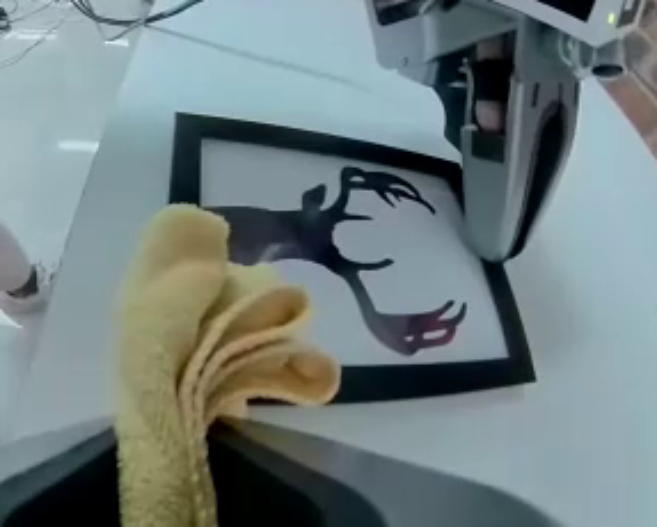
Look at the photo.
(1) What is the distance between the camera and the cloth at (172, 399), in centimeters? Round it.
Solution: approx. 8 centimeters
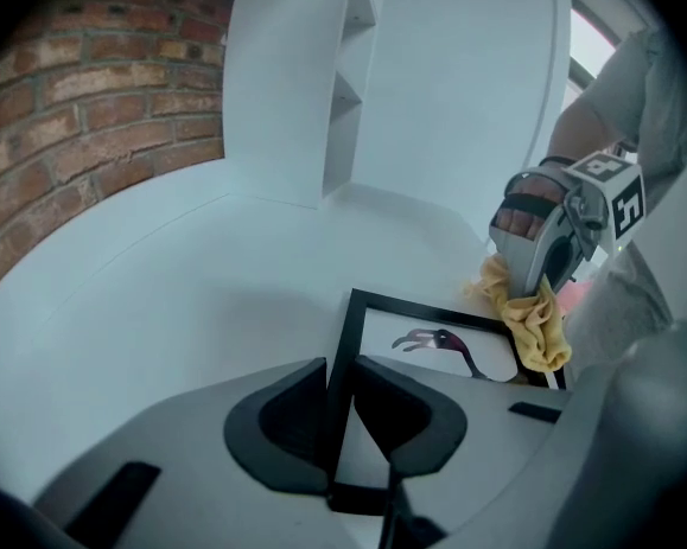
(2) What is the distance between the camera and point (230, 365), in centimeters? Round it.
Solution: approx. 10 centimeters
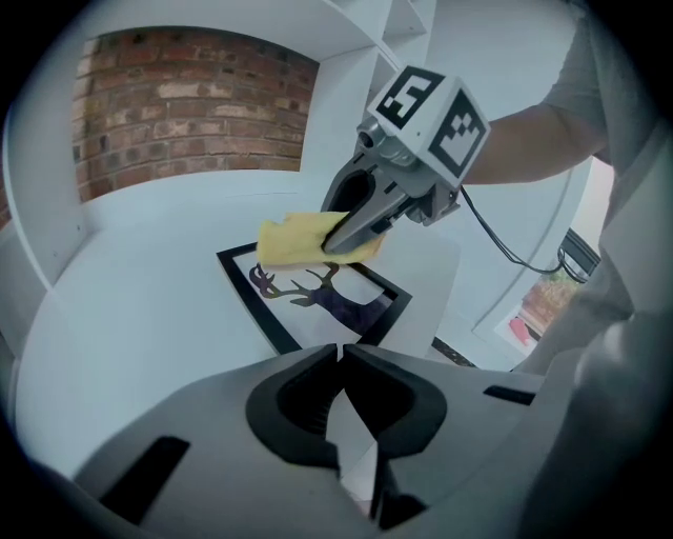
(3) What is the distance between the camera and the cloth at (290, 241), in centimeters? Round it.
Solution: approx. 15 centimeters
